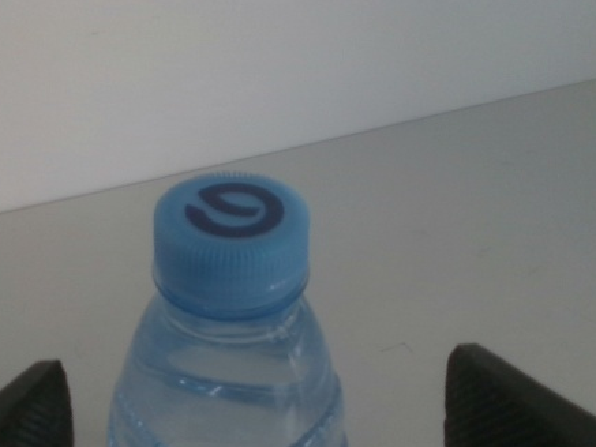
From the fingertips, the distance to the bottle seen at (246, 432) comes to 16.1 cm.
